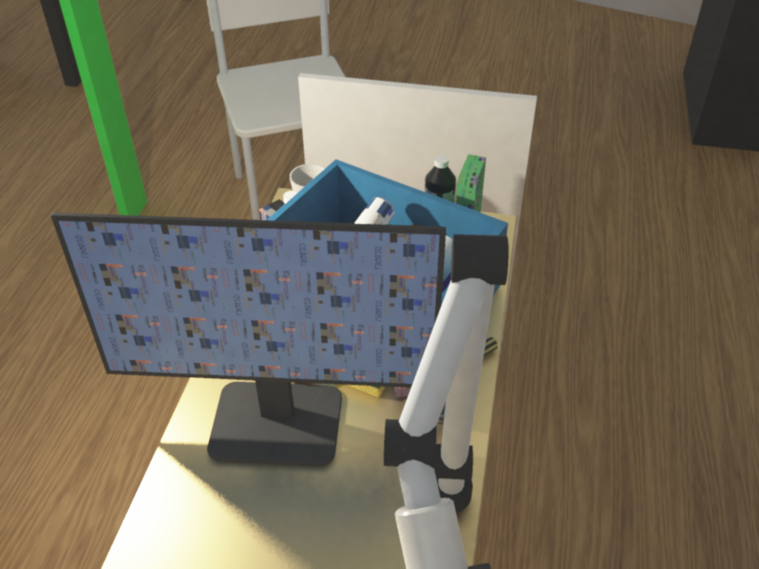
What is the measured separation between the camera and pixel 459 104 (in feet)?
6.634

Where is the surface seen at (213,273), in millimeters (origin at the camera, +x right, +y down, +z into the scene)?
(-242, -16, 1227)

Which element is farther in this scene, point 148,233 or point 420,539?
point 148,233

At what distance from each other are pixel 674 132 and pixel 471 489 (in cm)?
264.4

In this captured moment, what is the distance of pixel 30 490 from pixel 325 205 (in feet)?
4.045

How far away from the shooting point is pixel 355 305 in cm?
125.4

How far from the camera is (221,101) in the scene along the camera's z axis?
12.267 feet

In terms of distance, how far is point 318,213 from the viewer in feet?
5.761

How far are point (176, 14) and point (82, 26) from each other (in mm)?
1870

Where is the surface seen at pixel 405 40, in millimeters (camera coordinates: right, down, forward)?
(130, -1204, 4137)

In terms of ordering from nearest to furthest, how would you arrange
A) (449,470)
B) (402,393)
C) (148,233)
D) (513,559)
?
(148,233) → (449,470) → (402,393) → (513,559)

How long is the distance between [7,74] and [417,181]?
2.610m

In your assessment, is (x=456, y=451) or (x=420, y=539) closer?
(x=420, y=539)

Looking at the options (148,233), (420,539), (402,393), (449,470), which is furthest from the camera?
(402,393)

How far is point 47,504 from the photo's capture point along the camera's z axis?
2.264 metres

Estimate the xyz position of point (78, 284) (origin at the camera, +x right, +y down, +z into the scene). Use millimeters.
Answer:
(-453, 1, 1261)

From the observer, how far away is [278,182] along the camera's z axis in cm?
330.2

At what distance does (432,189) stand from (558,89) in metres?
2.232

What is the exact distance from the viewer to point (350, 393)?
1.527 m

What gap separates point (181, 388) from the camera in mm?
2553

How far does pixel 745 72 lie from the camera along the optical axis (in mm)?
3216

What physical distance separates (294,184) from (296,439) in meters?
0.605
